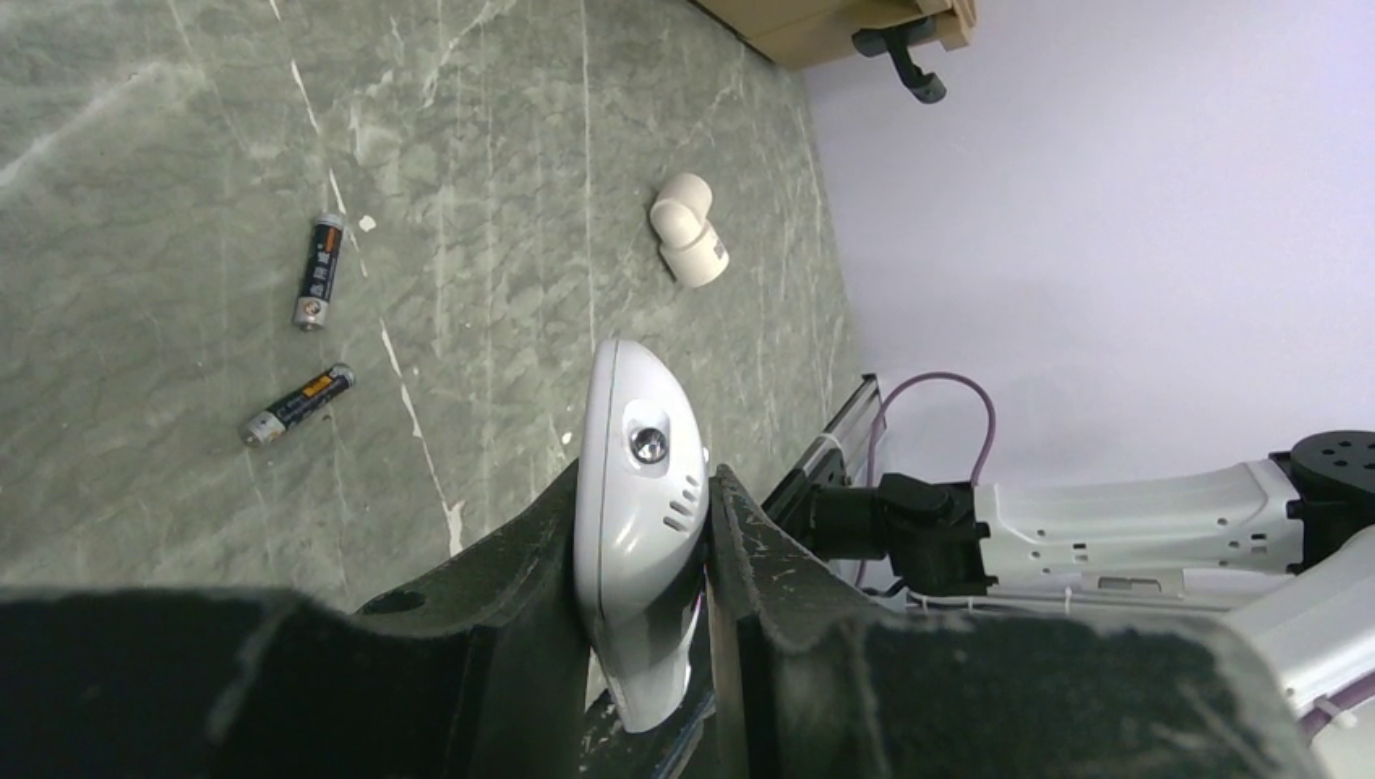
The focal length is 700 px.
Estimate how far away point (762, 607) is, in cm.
7.5
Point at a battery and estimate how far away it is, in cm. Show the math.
Location: (284, 414)
Edges: (243, 441), (351, 369)
Size in the image = √((351 − 243)² + (441 − 369)²) = 130 px
Physical size ≈ 4.2 cm
Distance from the camera = focal length × physical size / size in the image = 700 × 4.2 / 130 = 22.6 cm
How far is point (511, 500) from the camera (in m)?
0.327
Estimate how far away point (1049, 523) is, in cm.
50.4
